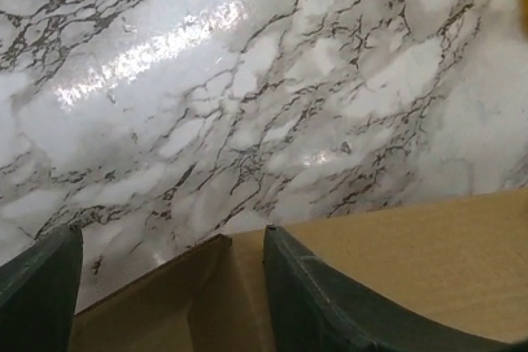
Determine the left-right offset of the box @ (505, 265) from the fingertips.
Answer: Right: 10.1 centimetres
